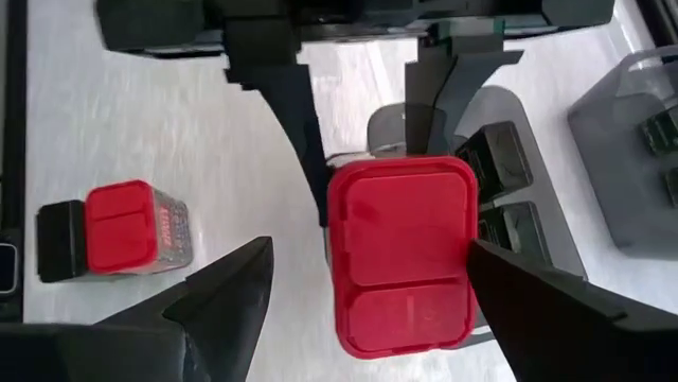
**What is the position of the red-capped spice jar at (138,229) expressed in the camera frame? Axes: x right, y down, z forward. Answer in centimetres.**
-15.1, 2.7, 25.1

